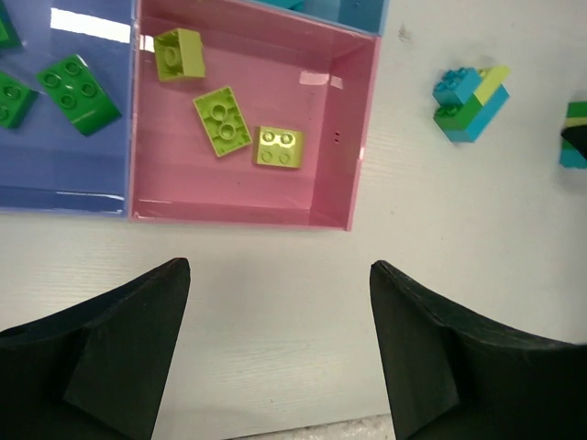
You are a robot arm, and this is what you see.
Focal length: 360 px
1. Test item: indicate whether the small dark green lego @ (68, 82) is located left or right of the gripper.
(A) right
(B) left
B
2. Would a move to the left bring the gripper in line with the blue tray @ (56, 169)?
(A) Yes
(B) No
A
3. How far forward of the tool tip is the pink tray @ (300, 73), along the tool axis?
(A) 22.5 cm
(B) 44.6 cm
A
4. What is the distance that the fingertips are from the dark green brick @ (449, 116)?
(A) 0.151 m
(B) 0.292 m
B
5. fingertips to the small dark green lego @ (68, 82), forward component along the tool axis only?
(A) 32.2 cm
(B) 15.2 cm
B
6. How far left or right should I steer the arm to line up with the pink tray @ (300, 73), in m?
Right: 0.014 m
